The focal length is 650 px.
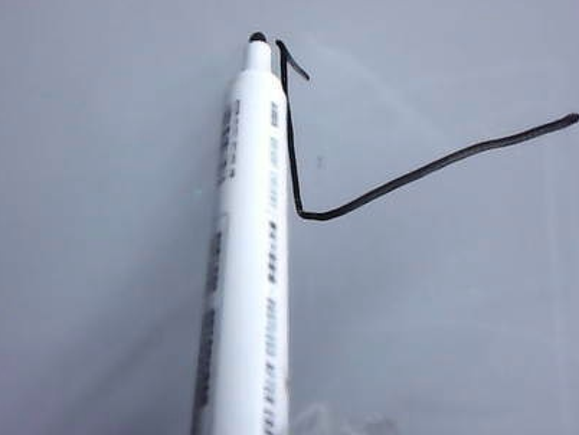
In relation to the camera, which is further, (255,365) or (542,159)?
(542,159)

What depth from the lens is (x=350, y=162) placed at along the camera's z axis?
0.600 feet

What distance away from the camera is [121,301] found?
0.216 meters

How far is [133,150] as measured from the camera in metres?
0.203

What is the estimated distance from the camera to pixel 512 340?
0.184 meters

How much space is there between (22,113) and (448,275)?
14.2 cm

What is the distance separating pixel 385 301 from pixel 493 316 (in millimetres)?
31

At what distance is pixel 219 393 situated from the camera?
0.098 metres

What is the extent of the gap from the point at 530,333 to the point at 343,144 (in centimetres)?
7.4

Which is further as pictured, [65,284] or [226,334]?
[65,284]

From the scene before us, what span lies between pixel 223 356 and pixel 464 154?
0.321 feet

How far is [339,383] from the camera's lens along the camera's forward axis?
206 mm

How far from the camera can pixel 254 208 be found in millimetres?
121

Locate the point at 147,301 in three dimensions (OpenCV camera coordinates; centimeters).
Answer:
(-4.6, 2.7, 21.4)

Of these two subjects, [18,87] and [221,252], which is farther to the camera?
[18,87]

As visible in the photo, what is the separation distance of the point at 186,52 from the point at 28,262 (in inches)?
3.61

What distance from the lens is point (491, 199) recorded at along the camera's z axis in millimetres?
174

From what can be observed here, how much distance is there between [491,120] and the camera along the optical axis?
0.553ft

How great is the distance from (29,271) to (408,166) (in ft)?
0.432

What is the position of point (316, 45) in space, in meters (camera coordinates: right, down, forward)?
(0.007, -0.046, 0.176)

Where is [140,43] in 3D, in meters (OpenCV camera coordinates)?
(-0.044, -0.051, 0.192)
